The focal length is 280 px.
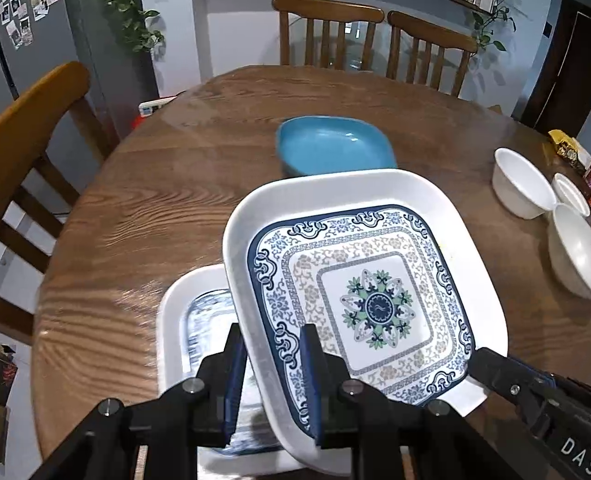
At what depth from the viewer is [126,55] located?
2.653 ft

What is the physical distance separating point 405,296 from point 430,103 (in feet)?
1.603

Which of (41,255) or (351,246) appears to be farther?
(41,255)

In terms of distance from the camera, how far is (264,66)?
1.658 ft

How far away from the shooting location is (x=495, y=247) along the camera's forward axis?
0.256m

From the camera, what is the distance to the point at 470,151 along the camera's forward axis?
37.1cm

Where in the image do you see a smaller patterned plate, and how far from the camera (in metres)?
[194, 329], 0.185 metres

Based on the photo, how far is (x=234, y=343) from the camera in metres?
0.093

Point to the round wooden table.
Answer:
[148, 209]

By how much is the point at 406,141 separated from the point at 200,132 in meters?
0.275

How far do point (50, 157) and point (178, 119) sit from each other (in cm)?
103.3

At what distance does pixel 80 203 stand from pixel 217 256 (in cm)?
19.4

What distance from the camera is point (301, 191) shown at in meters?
0.145

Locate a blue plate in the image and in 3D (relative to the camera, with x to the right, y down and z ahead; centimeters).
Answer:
(335, 151), at (4.6, -10.2, 31.4)

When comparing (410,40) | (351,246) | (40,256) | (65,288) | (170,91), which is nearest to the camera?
(351,246)

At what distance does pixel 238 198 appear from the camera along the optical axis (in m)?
0.265

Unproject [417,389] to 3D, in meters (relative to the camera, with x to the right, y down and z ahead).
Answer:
(0.060, 0.070, 0.113)

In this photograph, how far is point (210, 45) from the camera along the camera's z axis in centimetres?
106.6

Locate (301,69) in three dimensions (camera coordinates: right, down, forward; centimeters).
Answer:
(1.6, -34.4, 49.7)

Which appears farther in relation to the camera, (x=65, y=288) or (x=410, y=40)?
(x=410, y=40)
